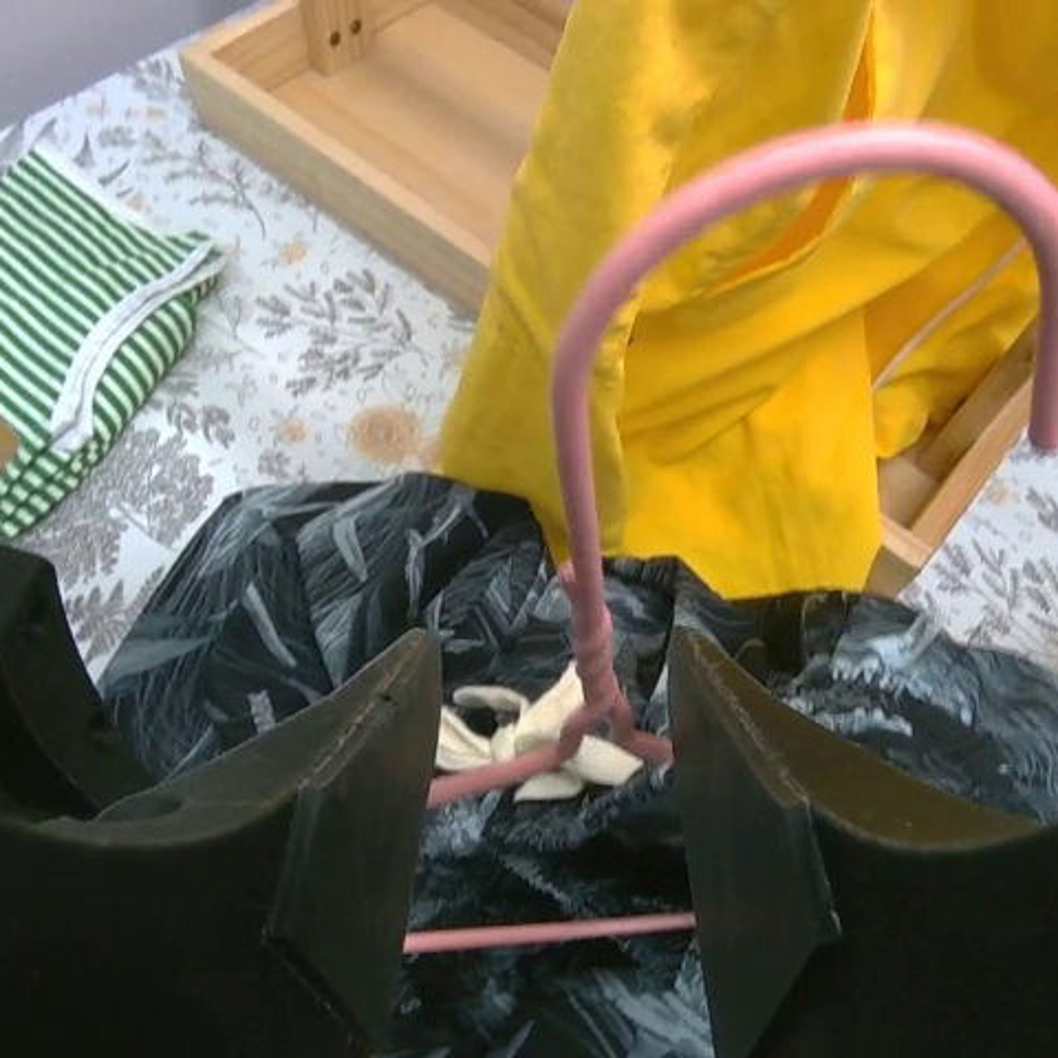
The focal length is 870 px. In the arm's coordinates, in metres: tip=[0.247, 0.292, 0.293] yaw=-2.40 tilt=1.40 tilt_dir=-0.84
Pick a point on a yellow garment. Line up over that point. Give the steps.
Yellow garment: at (743, 428)
Spot straight below the gripper: (527, 843)
Offset right in the picture ≈ 0.105 m
Offset up in the picture ≈ 0.211 m
Picture right, in the arm's axes = (cos(yaw), sin(yaw)) = (cos(-2.40), sin(-2.40)) = (-0.737, -0.675)
Picture up, in the arm's axes = (-sin(yaw), cos(yaw)) = (0.675, -0.737)
Move = offset right × picture right + offset up × picture up = 0.105 × (-0.737, -0.675) + 0.211 × (0.675, -0.737) = (0.065, -0.226) m
Goal = tip + move = (0.247, 0.292) + (0.065, -0.226) = (0.312, 0.066) m
Distance to move = √(0.065² + (-0.226)²) = 0.235 m
Lined up already (within 0.02 m)? 0.235 ≥ 0.02, so no
